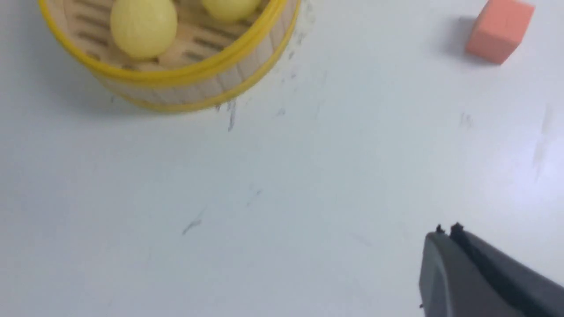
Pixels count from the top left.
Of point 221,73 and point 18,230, point 18,230 is lower.
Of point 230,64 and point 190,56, point 230,64 is higher.
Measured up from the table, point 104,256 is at 0 millimetres.
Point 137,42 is 58 millimetres above the table.
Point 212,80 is 47 millimetres above the table.
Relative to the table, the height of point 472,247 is 235 millimetres.
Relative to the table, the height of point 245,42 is 66 millimetres.
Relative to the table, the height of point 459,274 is 248 millimetres.
